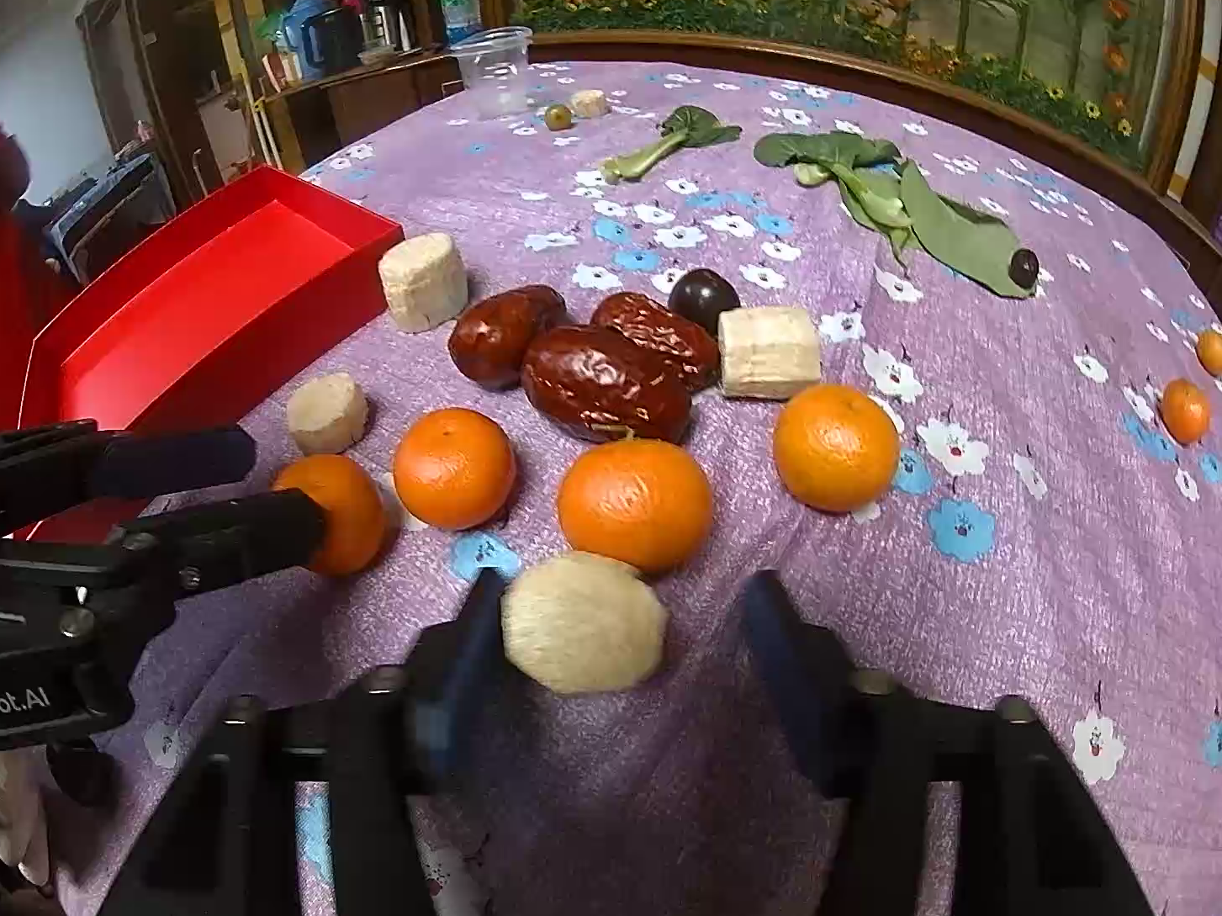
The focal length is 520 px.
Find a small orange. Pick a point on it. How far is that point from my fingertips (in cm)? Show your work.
Where the fingertips would meet: pixel (628, 587), depth ≈ 12.9 cm
Small orange: pixel (452, 462), depth ≈ 12.6 cm
Forward = object depth - fingertip depth = 12.6 - 12.9 = -0.3 cm
Right of the fingertips ≈ -4.5 cm
Down from the fingertips ≈ -3.2 cm
Distance = √(forward² + right² + down²) = √((-0.3)² + (-4.5)² + (-3.2)²) = 5.5 cm
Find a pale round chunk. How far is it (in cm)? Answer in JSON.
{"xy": [582, 626], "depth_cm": 9.6}
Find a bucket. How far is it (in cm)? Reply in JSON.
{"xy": [494, 60], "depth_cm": 36.3}
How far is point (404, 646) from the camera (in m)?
0.118
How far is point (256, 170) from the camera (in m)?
0.278
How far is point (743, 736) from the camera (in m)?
0.103
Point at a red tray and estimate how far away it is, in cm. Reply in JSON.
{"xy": [264, 272], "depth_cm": 23.9}
